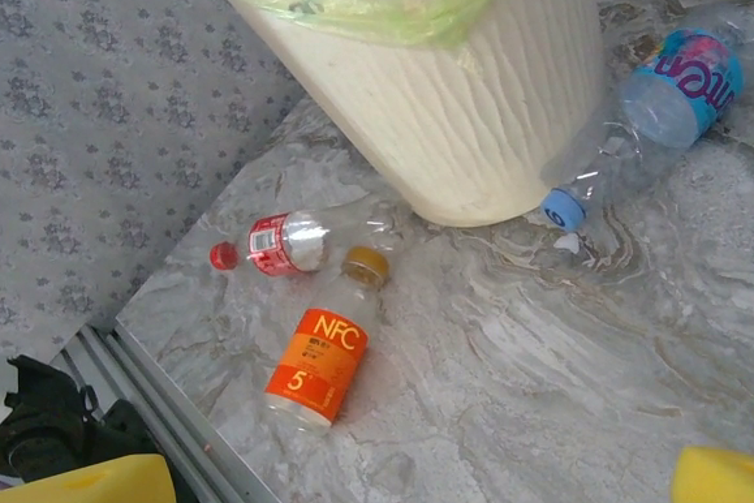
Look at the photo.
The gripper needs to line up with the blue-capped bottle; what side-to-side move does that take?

Right by 0.164 m.

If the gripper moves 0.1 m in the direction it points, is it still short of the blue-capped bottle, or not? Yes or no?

Yes.

